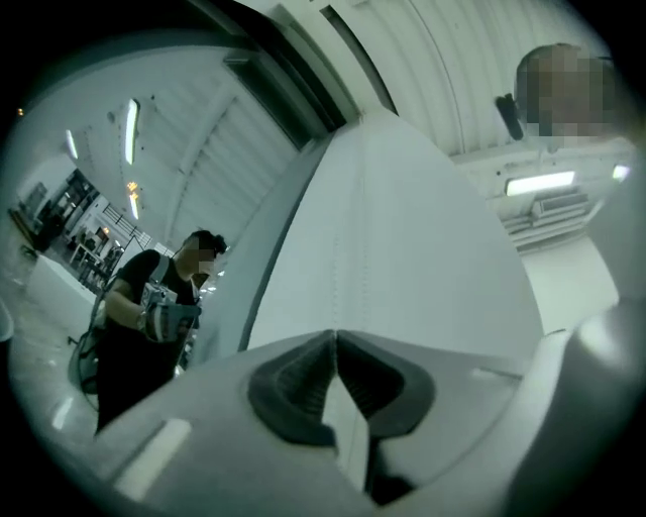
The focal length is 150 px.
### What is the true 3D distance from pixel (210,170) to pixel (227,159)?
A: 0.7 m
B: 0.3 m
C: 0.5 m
B: 0.3 m

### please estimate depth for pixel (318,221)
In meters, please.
0.3 m

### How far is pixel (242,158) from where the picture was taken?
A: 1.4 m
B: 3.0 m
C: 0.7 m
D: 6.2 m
A: 1.4 m

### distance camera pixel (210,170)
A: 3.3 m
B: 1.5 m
B: 1.5 m

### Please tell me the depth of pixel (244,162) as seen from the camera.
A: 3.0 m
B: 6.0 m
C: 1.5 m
C: 1.5 m

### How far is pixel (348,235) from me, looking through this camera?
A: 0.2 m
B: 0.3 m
A: 0.2 m

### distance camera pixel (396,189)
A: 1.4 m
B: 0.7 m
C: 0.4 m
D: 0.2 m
D: 0.2 m

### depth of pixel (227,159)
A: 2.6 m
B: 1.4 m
B: 1.4 m

